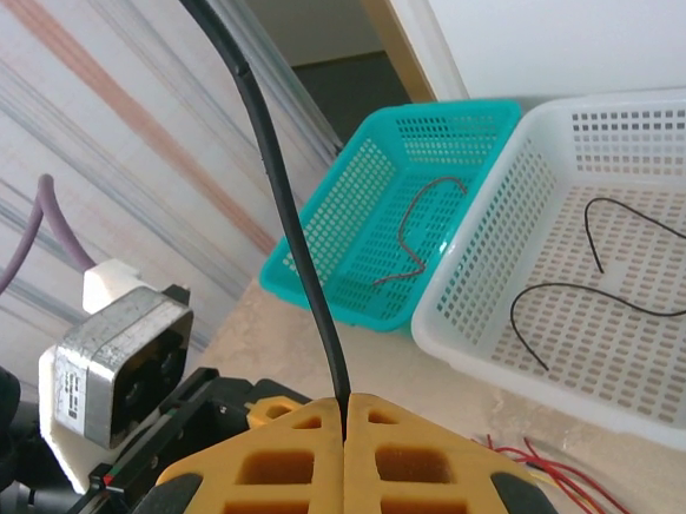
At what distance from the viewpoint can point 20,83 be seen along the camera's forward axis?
60.6 centimetres

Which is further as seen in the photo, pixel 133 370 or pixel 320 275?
pixel 320 275

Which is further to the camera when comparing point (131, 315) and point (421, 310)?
point (421, 310)

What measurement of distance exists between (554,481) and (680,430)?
14.2 centimetres

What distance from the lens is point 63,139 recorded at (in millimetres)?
651

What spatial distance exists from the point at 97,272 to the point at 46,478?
0.321 feet

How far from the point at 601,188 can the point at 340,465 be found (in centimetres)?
59.9

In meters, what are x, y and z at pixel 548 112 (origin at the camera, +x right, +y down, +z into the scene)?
(0.247, -0.173, 0.552)

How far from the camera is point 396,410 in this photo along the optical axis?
0.275 ft

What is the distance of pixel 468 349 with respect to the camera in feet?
1.649

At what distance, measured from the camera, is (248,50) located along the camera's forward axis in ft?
2.626

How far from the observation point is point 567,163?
0.581m

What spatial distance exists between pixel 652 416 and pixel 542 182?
11.38 inches

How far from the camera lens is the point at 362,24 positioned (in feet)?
9.697

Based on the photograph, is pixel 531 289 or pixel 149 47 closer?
pixel 531 289

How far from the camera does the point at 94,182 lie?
2.258ft

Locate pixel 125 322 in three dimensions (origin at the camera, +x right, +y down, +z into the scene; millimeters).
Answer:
(-76, 23, 161)
